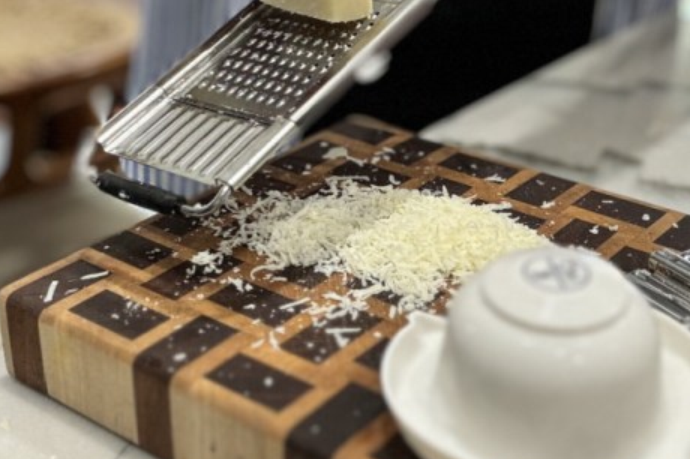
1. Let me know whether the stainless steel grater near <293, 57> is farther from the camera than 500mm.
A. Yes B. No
A. Yes
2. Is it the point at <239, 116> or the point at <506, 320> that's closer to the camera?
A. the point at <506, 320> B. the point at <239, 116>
A. the point at <506, 320>
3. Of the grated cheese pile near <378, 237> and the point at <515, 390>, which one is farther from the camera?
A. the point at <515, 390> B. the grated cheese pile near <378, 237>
B. the grated cheese pile near <378, 237>
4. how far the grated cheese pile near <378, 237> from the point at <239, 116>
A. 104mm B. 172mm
A. 104mm
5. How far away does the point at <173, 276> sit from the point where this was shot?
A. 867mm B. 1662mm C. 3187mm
A. 867mm
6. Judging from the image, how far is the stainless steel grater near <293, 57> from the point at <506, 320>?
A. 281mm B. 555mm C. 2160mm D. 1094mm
A. 281mm
